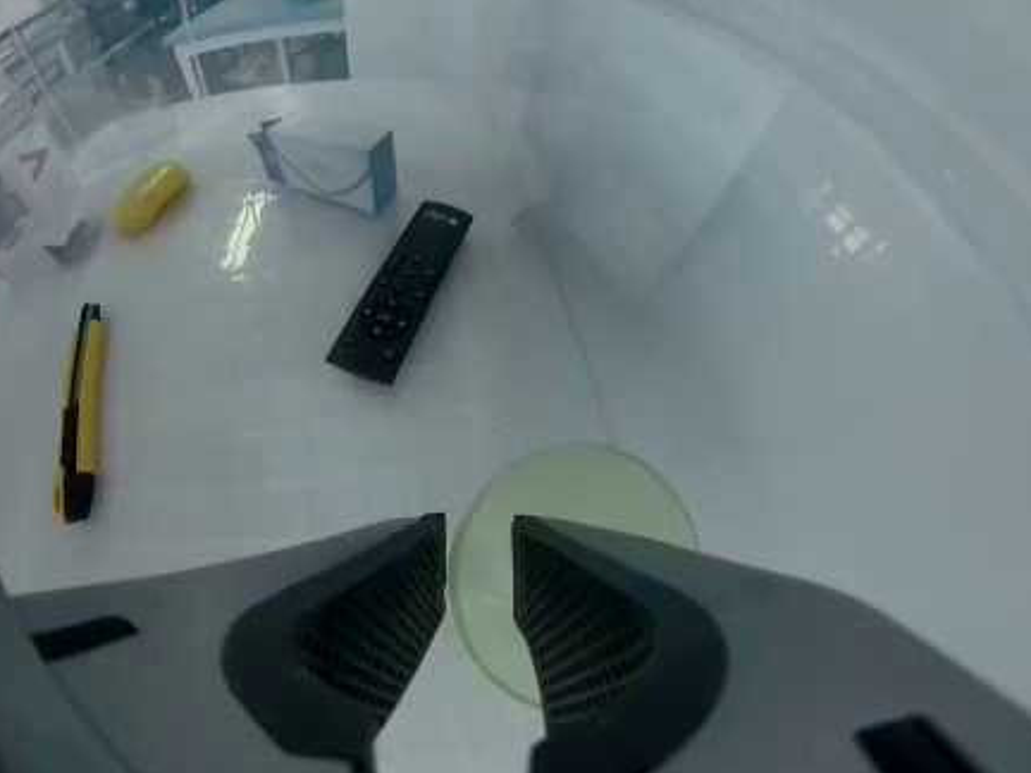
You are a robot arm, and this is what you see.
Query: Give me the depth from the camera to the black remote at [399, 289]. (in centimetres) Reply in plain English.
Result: Seen from the camera, the black remote at [399, 289] lies at a depth of 22.9 centimetres.
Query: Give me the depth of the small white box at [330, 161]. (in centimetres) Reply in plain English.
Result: Seen from the camera, the small white box at [330, 161] lies at a depth of 24.5 centimetres.
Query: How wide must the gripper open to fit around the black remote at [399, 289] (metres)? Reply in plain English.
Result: The real-world width of the black remote at [399, 289] is close to 0.042 metres.
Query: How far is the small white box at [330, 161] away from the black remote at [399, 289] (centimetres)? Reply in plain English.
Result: The distance of the small white box at [330, 161] from the black remote at [399, 289] is about 12.3 centimetres.
